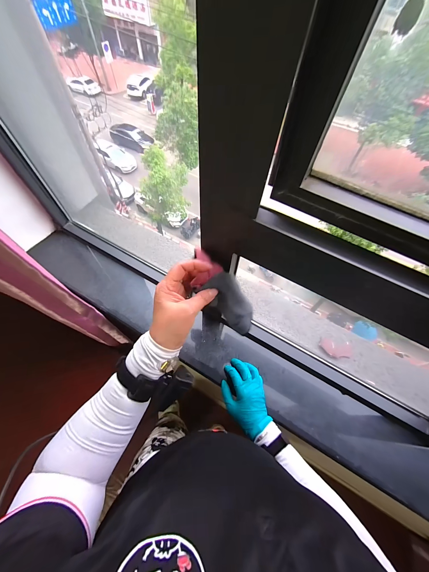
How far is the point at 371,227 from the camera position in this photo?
25.3 cm

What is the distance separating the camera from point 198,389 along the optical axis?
131.5cm

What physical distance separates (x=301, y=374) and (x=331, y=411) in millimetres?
98

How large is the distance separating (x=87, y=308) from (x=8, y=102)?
48.1 cm

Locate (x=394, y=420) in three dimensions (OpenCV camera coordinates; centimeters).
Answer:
(41.3, 30.8, 51.3)

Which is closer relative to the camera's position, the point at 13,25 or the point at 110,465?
the point at 110,465

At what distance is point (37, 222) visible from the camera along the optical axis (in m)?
0.689

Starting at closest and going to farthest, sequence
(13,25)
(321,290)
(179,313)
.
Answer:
(179,313), (321,290), (13,25)

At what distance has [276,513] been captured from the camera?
218 mm

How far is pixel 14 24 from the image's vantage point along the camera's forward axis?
0.459 meters

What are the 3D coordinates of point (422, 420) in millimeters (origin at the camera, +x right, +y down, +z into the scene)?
(467, 301, 500)

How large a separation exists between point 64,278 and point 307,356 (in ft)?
2.298

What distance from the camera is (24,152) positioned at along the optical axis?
548mm

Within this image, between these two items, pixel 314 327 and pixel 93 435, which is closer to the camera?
pixel 93 435

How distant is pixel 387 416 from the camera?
1.689 ft

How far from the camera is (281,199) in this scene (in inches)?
11.49

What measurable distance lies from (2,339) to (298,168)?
5.189ft

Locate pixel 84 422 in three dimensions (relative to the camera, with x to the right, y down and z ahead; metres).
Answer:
(-0.172, 0.181, 0.296)

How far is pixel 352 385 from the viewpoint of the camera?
0.543 metres

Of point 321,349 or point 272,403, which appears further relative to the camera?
point 321,349

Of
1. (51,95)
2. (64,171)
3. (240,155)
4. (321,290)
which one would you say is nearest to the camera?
(240,155)

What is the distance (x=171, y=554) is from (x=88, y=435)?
0.174 metres

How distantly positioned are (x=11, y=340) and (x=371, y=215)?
1.639 metres
